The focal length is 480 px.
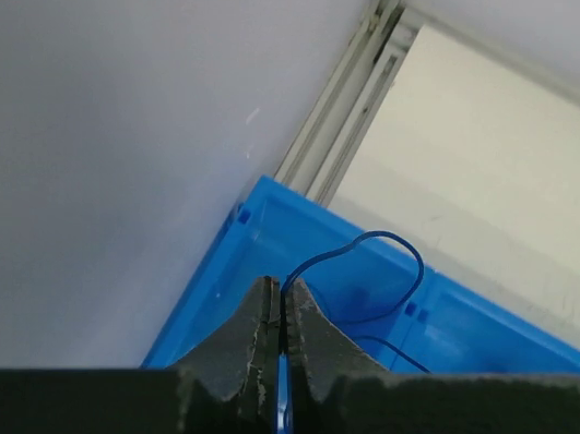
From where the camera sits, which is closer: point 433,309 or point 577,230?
point 433,309

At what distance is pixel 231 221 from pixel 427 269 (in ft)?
0.507

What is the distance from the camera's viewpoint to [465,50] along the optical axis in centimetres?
55.6

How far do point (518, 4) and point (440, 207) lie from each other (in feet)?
0.755

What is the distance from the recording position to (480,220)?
1.639 feet

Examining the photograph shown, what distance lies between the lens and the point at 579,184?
20.63 inches

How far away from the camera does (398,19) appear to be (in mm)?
568

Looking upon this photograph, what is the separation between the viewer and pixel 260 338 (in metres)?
0.092

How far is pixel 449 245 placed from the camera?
488mm

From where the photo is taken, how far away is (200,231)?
31.9 centimetres

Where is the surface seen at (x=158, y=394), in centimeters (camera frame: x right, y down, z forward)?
(-0.9, 1.2, 3.2)

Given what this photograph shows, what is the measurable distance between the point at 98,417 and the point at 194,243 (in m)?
0.294

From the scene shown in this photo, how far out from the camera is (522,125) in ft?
1.761

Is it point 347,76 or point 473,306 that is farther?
point 347,76

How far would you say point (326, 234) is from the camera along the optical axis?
14.36 inches

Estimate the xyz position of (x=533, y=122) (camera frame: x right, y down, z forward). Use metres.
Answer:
(0.277, -0.107, 0.539)

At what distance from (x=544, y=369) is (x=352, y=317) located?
161mm

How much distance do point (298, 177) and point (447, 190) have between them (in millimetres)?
159

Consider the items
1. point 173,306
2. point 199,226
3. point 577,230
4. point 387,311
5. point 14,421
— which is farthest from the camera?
point 577,230

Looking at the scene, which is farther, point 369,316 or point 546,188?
point 546,188

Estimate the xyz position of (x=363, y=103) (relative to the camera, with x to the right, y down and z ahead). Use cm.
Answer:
(8.0, -12.5, 52.5)

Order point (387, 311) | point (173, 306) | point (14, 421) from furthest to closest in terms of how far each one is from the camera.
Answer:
point (387, 311)
point (173, 306)
point (14, 421)

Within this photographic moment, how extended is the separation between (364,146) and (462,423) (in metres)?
0.490
